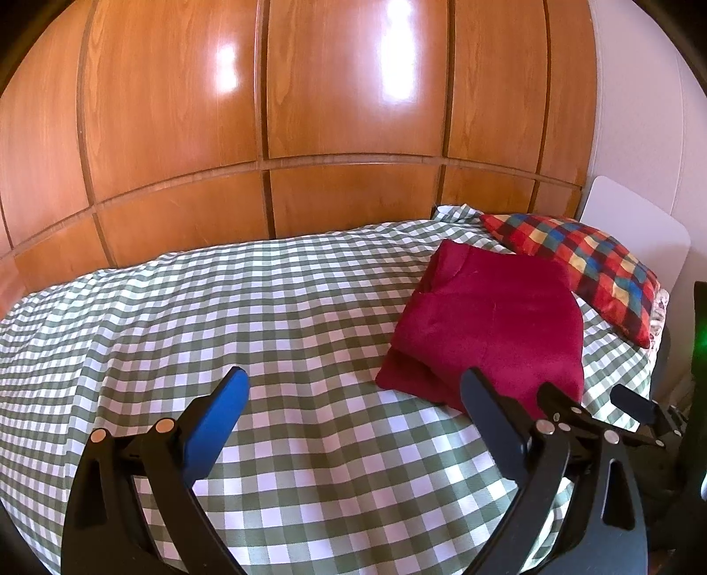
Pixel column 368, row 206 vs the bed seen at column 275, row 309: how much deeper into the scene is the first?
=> about 235 mm
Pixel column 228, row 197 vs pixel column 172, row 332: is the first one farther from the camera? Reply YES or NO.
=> YES
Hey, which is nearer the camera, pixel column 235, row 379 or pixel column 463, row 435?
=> pixel column 235, row 379
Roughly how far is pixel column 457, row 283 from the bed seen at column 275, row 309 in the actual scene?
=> about 214 mm
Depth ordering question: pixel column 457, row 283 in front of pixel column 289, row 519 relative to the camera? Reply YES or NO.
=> NO
